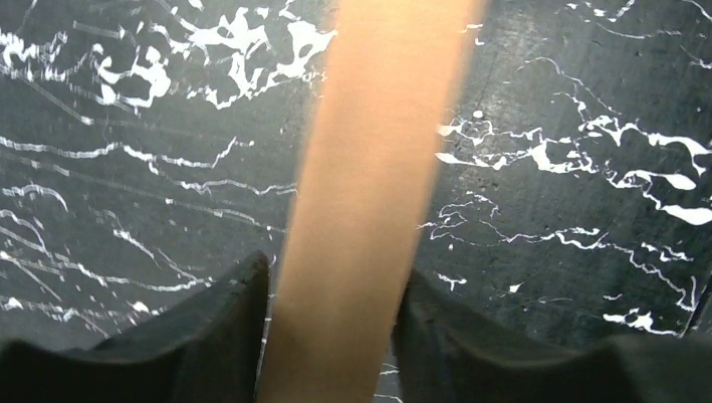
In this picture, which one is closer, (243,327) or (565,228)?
(243,327)

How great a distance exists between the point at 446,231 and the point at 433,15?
159 mm

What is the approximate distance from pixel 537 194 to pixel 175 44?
207 mm

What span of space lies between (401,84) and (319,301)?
55 mm

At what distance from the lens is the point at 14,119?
234 mm

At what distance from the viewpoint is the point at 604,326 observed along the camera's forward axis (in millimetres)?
248

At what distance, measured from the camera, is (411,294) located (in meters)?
0.107

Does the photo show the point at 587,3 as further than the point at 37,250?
No

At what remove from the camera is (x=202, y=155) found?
0.771ft

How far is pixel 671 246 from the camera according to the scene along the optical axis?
23.8cm

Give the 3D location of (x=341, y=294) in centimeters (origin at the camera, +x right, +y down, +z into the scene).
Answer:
(-0.4, 2.3, 10.6)

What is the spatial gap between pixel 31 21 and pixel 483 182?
257mm

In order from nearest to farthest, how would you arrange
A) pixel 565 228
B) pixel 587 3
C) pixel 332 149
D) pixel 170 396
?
pixel 170 396 → pixel 332 149 → pixel 587 3 → pixel 565 228

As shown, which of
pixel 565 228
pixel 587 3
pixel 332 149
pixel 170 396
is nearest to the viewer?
pixel 170 396

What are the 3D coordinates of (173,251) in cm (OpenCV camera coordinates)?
(-10.6, 2.9, 24.6)

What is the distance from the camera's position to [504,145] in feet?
0.755

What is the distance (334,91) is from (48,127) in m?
0.218

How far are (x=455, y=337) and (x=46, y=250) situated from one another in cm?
26.6

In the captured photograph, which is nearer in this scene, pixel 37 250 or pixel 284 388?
pixel 284 388

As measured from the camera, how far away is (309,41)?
0.730 ft

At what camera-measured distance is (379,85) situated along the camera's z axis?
3.80 inches

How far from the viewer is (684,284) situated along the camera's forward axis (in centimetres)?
24.2

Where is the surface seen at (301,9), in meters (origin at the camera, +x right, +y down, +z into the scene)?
(-0.028, -0.097, 0.220)
